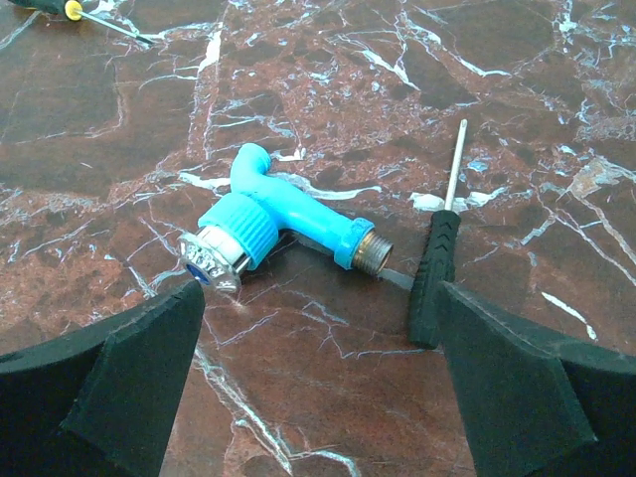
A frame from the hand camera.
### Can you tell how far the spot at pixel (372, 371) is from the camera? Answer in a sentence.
Measured from the camera, the spot at pixel (372, 371) is 18.9 cm away.

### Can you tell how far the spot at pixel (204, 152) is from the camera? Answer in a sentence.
Measured from the camera, the spot at pixel (204, 152) is 25.2 cm away.

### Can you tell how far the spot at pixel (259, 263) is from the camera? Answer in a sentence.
Measured from the camera, the spot at pixel (259, 263) is 21.6 cm away.

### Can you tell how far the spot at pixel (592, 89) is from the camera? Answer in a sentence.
Measured from the camera, the spot at pixel (592, 89) is 25.5 cm away.

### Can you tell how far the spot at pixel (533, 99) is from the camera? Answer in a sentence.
Measured from the camera, the spot at pixel (533, 99) is 25.4 cm away.

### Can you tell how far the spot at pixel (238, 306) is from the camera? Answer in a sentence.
Measured from the camera, the spot at pixel (238, 306) is 20.7 cm away.

